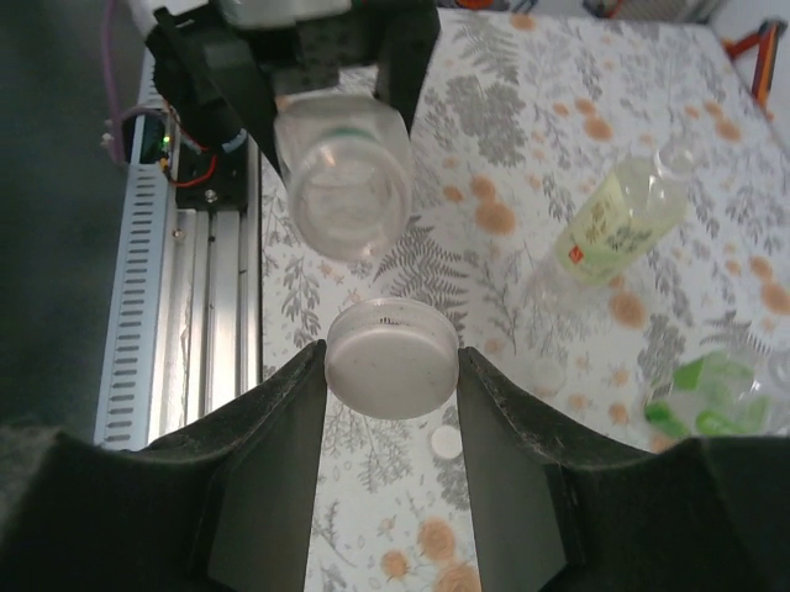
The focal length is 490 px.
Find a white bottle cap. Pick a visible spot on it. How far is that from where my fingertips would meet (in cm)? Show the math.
Where the fingertips would meet: pixel (391, 356), depth ≈ 14.9 cm
White bottle cap: pixel (390, 364), depth ≈ 13.4 cm
Ahead = object depth - fingertip depth = 13.4 - 14.9 = -1.5 cm
Right of the fingertips ≈ 0.0 cm
Down from the fingertips ≈ 0.0 cm
Total distance = √(ahead² + right² + down²) = √((-1.5)² + 0.0² + 0.0²) = 1.5 cm
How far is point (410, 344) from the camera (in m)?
0.130
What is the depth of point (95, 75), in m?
0.554
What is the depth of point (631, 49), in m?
0.725
